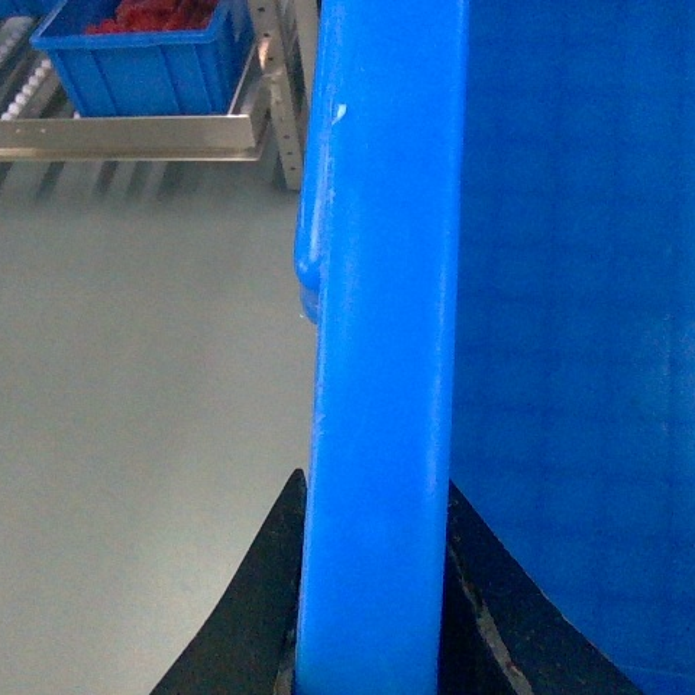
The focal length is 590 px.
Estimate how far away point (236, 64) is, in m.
1.142
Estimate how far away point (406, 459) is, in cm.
6.6
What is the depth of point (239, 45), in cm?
115.0
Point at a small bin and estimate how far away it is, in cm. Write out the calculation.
Location: (144, 65)
Edge pixels: (49, 58), (245, 58)
Apparent span = 245 − 49 = 196 px
Actual span ≈ 36.6 cm
Distance from the camera = focal length × actual span ÷ apparent span = 590 × 36.6 ÷ 196 = 110.2 cm
